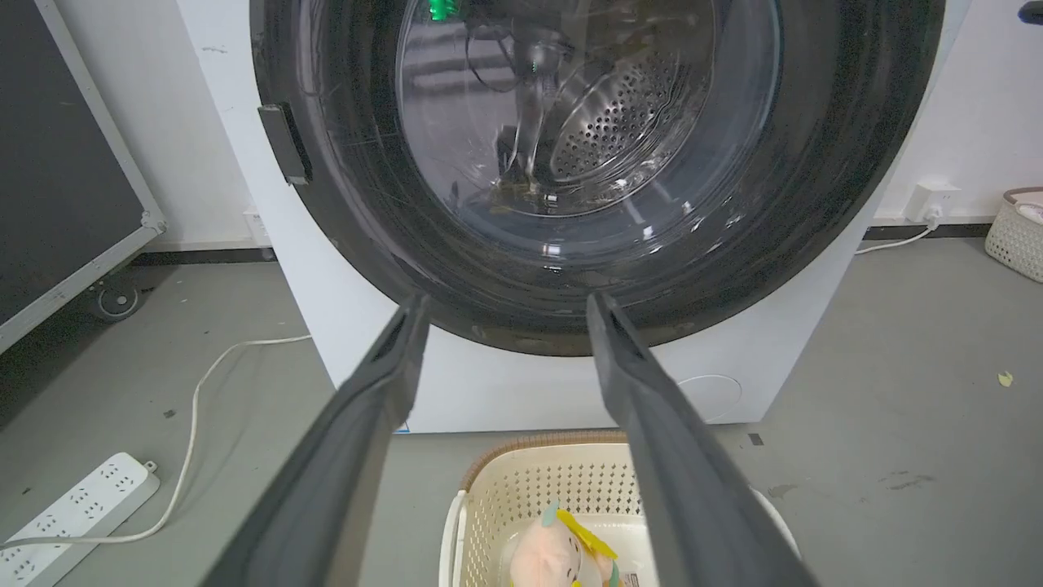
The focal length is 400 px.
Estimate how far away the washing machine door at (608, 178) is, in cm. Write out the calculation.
Actual span ~ 45.7 cm
Edge pixels: (305, 178), (881, 178)
Apparent span = 881 - 305 = 576 px
Depth = focal length * actual span / apparent span = 400 * 45.7 / 576 = 31.7 cm
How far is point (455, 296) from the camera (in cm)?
38.5
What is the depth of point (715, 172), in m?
0.366
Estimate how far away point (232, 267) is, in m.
1.051
